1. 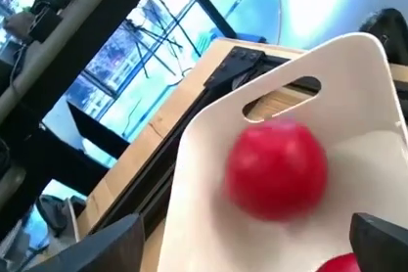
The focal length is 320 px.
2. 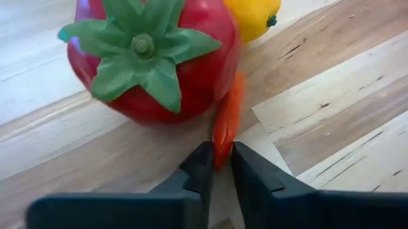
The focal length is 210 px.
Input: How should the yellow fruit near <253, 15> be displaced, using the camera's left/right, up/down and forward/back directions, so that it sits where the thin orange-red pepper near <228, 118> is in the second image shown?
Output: Left by 1.2 centimetres, down by 5.0 centimetres and forward by 0.8 centimetres.
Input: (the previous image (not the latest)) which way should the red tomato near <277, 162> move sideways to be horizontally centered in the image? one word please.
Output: Left.
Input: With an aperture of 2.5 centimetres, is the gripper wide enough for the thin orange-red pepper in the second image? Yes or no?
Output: Yes.
